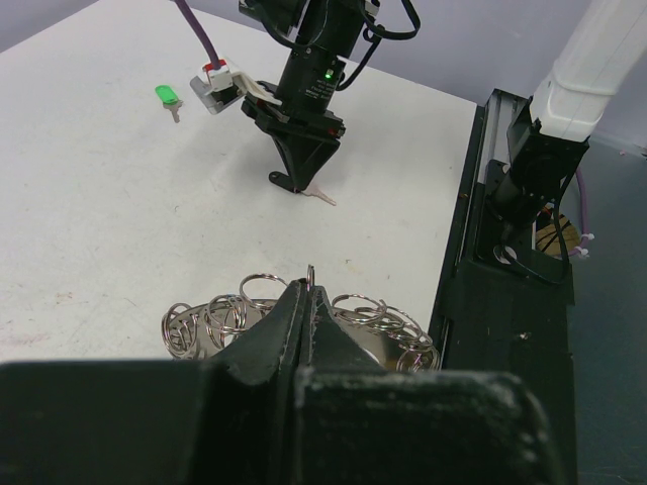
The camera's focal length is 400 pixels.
Give me the range from the camera to the point at [63, 462]. Report lengths in centimeters. Round it.
3 centimetres

What's the distance from my viewpoint to the point at [490, 52]? Report lengths in centimeters. Round it.
67 centimetres

I want to know how far the point at [255, 147] is from the camera. Report lengths in centimeters. Round it.
54 centimetres

